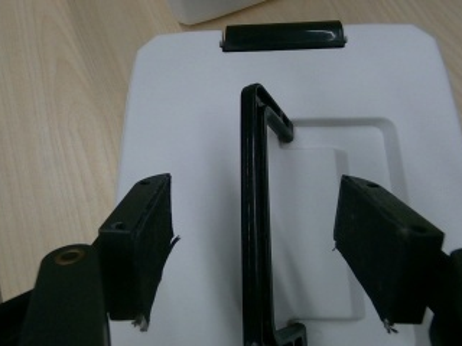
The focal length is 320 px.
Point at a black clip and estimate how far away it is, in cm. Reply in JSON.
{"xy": [282, 35], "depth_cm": 17.9}
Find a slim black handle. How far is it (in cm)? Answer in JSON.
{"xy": [253, 216], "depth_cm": 10.8}
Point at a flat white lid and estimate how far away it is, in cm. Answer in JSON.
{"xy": [192, 107], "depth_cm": 17.1}
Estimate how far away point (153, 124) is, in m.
0.169
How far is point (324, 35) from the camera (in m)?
0.176
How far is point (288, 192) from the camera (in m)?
0.154
